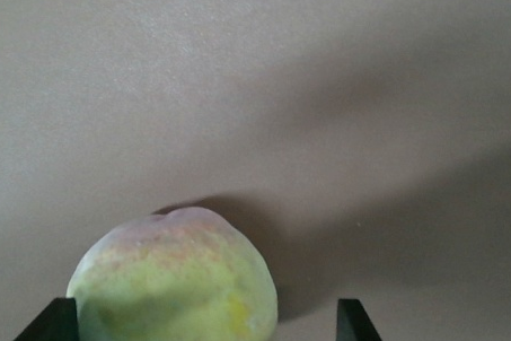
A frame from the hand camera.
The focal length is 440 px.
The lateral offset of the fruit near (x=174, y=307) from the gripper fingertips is 1.1 cm to the left.
